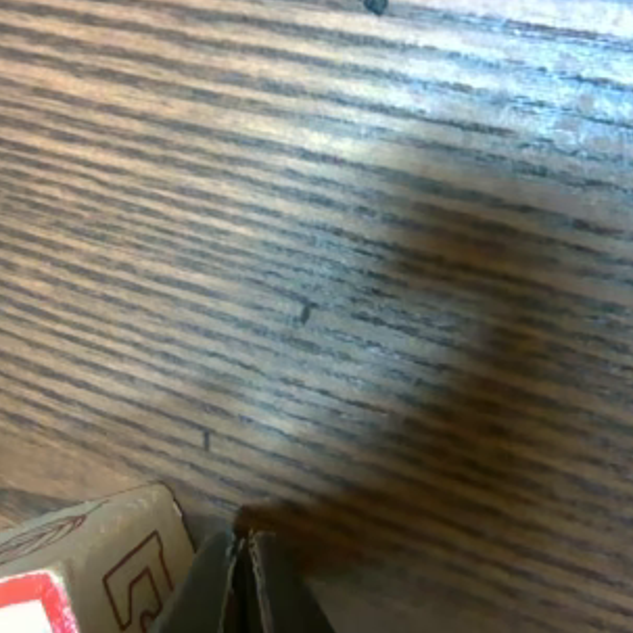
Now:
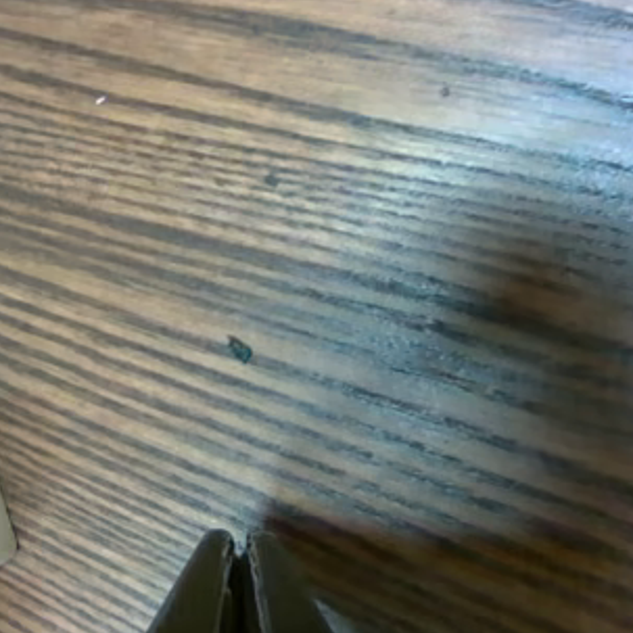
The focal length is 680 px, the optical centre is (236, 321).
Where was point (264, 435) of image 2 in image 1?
[405, 101]
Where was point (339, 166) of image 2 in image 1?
out of view
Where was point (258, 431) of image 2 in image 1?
[397, 97]
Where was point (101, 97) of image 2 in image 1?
out of view
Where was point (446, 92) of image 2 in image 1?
out of view
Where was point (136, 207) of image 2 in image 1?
out of view
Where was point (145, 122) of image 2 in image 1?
out of view
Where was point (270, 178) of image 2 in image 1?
out of view
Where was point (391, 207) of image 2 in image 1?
out of view
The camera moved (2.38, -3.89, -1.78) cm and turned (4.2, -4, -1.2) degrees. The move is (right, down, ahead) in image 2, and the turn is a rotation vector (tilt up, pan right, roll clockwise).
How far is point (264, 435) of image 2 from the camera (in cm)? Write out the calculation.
Same point in image 1: (405, 101)
Lens distortion: small
Corrected for the turn = (405, 101) rotated by (-4.2, 4, 1.2) degrees = (456, 155)
Shift in y = 155 - 435 = -280 px
Pixels from centre = 155 - 321 = -166 px
Depth = (focal length * move down - pixels from centre * move ahead) / shift = (680 * (-3.89) - (-166) * (-1.78)) / (-280) = (-2645.2 - 295.48) / (-280) = -2940.68 / (-280) = 10.5 cm
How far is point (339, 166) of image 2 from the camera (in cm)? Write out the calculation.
Same point in image 1: out of view, so can't triangulate
Depth ≈ 9.8 cm
